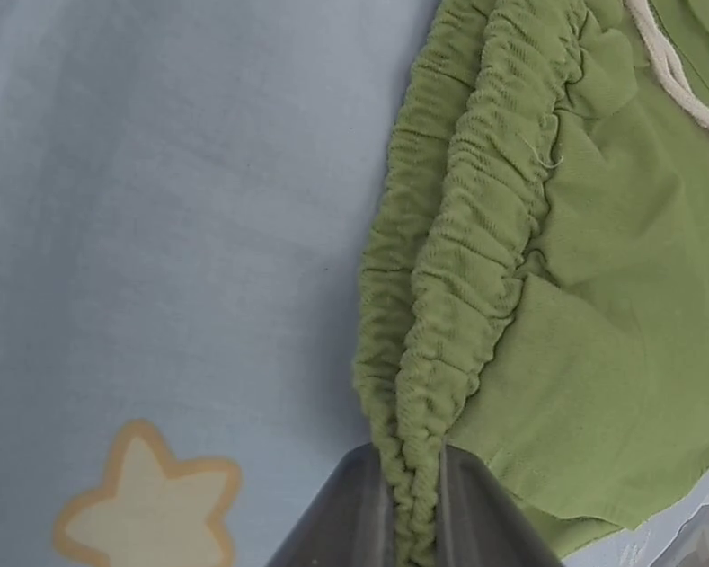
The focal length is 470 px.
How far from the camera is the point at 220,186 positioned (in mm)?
78

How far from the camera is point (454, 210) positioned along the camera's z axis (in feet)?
0.30

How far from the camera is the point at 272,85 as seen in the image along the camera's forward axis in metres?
0.08

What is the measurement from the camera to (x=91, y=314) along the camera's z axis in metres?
0.07

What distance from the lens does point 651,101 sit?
0.489ft

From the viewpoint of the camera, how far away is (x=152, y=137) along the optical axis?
0.07 m

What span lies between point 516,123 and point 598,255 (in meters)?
0.04

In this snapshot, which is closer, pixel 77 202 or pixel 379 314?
pixel 77 202

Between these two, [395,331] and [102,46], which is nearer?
[102,46]

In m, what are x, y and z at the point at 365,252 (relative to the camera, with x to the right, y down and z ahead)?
(0.002, -0.006, 0.097)

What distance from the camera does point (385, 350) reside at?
0.09 metres

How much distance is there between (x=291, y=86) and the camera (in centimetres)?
8.2

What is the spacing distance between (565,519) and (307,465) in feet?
0.35

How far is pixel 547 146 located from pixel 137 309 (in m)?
0.09

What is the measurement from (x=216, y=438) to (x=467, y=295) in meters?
0.06

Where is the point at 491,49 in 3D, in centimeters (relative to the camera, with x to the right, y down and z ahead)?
(3.0, -5.1, 9.1)

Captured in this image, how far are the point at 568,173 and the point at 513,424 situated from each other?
61 millimetres

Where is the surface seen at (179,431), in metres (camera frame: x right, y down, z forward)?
(-0.031, 0.026, 0.080)

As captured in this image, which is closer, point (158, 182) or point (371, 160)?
point (158, 182)

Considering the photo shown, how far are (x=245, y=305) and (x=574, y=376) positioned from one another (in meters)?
0.08

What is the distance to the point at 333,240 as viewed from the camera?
0.09 meters
